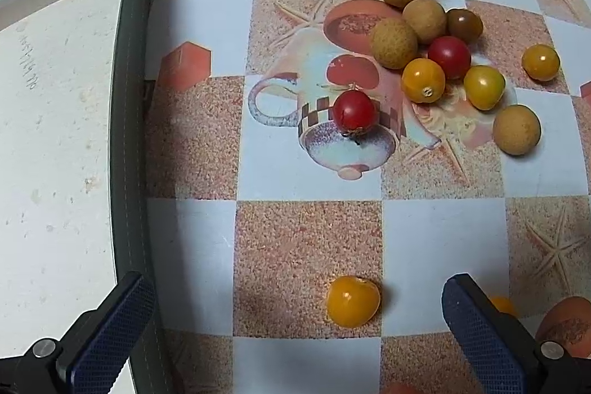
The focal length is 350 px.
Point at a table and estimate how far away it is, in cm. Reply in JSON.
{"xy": [309, 370], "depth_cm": 13.6}
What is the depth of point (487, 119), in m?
0.161
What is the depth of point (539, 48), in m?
0.154
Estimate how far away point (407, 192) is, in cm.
15.4
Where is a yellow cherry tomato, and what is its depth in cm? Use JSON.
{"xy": [353, 299], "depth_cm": 12.9}
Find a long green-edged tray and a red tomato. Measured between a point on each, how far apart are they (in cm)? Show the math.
Long green-edged tray: at (129, 150), depth ≈ 14.4 cm
Red tomato: at (353, 111), depth ≈ 14.7 cm
Offset in the image plane ≈ 10.2 cm
Depth offset = 14.7 - 14.4 = 0.3 cm
Straight-line distance = √(offset in the image plane² + depth offset²) = √(10.2² + 0.3²) = 10.2 cm
